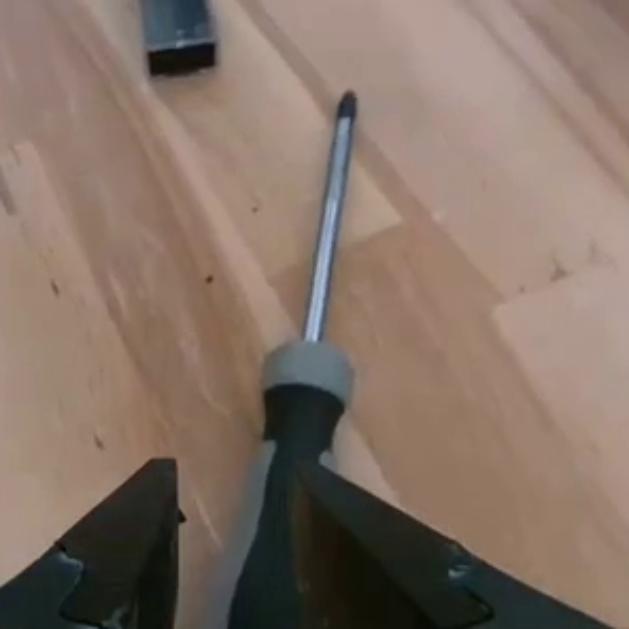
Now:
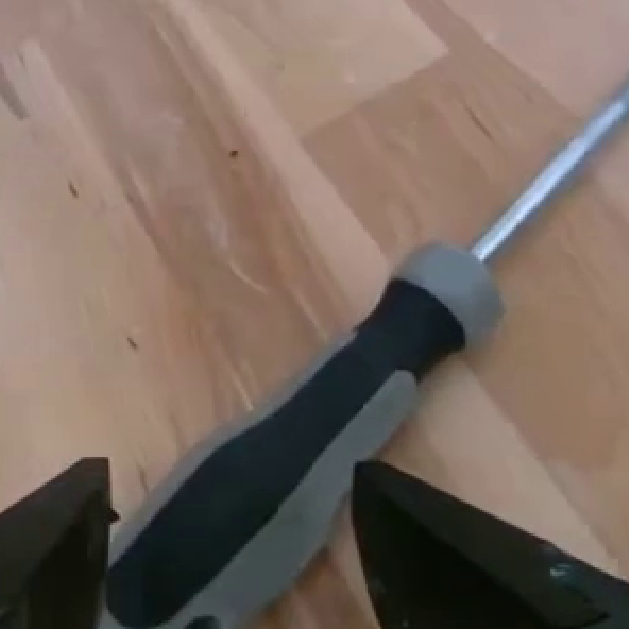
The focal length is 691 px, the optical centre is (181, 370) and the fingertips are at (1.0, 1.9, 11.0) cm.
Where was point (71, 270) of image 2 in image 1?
[45, 364]
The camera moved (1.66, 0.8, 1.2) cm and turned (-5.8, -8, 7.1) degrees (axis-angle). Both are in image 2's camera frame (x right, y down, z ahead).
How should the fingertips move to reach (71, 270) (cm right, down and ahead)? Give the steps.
Match in image 1: (45, 364)
Lens distortion: small
Corrected for the turn = (45, 364) rotated by (5.8, 8, -7.1) degrees = (139, 305)
Parallax in x = 139 - 71 = 68 px
Pixels from centre = 139 - 181 = -42 px
Depth = (focal length * move right - pixels from centre * move ahead) / parallax = (691 * 1.66 - (-42) * 1.2) / 68 = (1147.06 - (-50.4)) / 68 = 1197.46 / 68 = 17.6 cm
Right of the camera = (x - centre x) * depth / focal length = (71 - 181) * 17.6 / 691 = -2.8 cm
Down from the camera = (y - centre y) * depth / focal length = (270 - 370) * 17.6 / 691 = -2.5 cm
From the fingertips = (right, down, depth) - fingertips = (-2.8, -2.5, 17.6) - (1.0, 1.9, 11.0) = (-3.8, -4.4, 6.6) cm
Is that point where the fingertips would close? no
